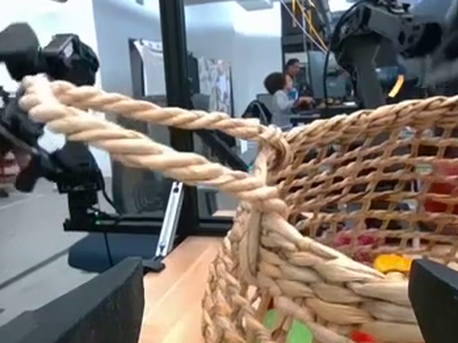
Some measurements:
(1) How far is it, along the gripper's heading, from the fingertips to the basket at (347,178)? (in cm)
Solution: 26.8
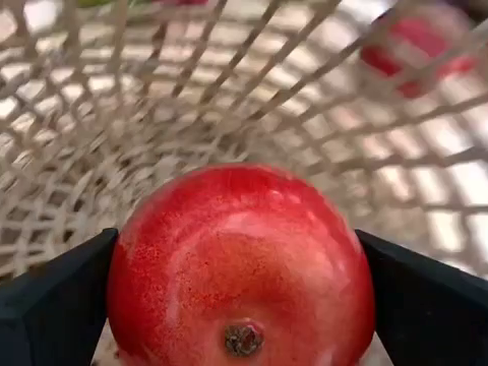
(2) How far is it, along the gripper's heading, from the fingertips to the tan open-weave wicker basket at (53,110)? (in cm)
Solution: 13.4
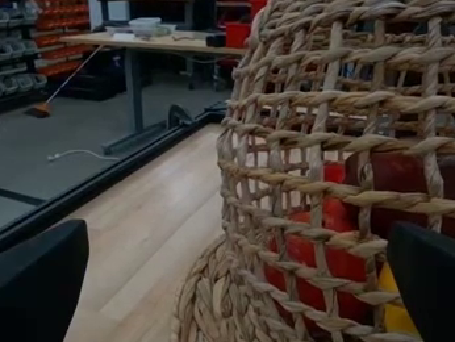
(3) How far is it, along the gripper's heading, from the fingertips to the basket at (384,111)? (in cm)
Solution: 8.8
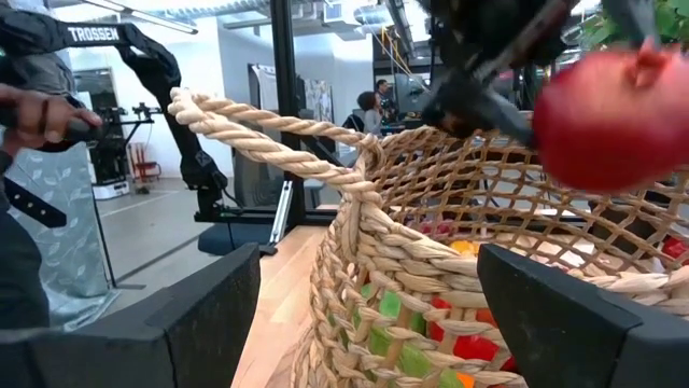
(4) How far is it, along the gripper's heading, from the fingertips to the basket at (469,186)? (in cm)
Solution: 28.9
